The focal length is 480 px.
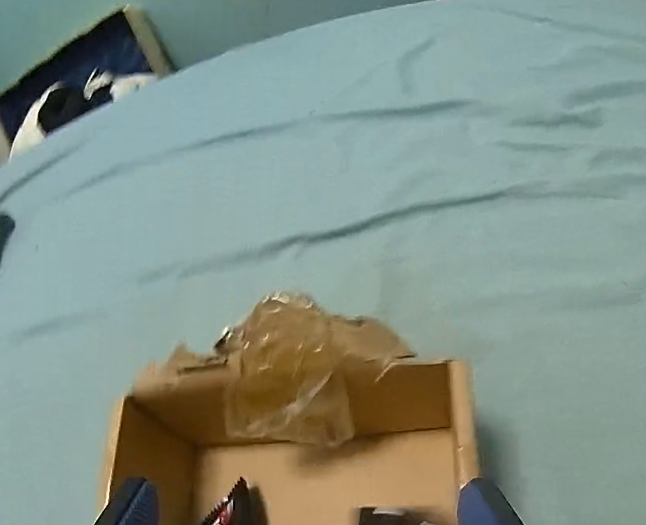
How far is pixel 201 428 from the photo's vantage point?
0.824 feet

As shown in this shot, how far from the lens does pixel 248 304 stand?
1.131ft

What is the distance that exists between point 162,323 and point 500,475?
27.0 cm

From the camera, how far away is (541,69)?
443 mm

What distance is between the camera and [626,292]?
10.26 inches

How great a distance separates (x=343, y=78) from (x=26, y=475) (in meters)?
0.51

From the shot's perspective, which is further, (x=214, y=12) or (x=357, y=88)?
(x=214, y=12)

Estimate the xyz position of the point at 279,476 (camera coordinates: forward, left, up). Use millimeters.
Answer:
(253, 25, -121)

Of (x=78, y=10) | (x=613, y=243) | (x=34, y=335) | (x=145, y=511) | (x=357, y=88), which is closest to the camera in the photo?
(x=145, y=511)

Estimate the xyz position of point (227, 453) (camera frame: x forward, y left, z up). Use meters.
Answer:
(0.271, 0.058, -0.115)

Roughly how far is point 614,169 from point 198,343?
0.35m

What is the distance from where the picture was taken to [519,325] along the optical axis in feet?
0.89

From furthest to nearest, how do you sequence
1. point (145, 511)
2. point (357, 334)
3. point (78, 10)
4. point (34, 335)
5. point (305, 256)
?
1. point (78, 10)
2. point (34, 335)
3. point (305, 256)
4. point (357, 334)
5. point (145, 511)

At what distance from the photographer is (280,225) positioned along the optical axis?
1.282ft

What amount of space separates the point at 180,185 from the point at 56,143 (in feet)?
1.42

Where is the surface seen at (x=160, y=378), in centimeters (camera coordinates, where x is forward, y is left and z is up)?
(22.4, 8.1, -5.6)

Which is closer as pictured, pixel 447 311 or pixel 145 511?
pixel 145 511

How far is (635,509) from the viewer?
0.18 meters

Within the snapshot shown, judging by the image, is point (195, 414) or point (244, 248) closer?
point (195, 414)

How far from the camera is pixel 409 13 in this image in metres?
0.62

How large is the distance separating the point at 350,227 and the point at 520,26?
15.52 inches

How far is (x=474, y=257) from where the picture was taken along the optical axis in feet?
1.03
